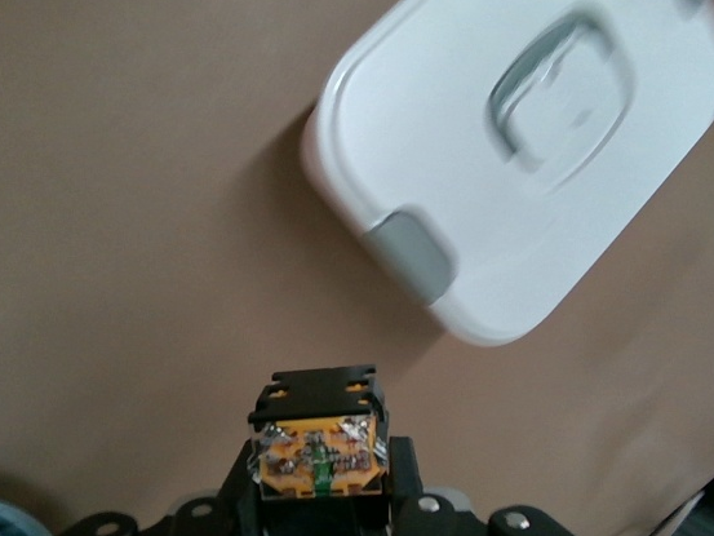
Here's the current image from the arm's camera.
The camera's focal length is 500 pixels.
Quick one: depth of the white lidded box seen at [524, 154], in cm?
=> About 36.8 centimeters.
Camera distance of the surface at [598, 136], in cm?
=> The depth is 39.4 centimeters.
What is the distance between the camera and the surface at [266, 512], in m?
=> 0.129 meters.
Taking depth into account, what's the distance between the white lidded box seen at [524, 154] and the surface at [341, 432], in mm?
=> About 301 millimeters apart.
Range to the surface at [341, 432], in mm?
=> I'd say 126 millimeters.
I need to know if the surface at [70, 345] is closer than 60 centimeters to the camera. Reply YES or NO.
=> YES
